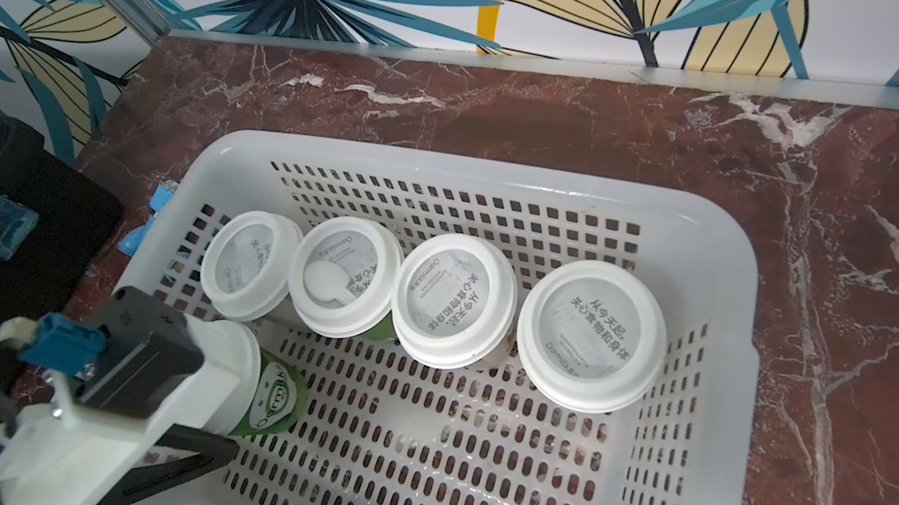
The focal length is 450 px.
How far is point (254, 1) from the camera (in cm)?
51.8
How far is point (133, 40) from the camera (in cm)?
62.4
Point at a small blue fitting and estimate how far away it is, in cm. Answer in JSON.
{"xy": [65, 347], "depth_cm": 14.5}
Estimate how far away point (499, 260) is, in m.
0.243
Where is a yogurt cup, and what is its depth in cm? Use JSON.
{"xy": [592, 325], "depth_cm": 22.3}
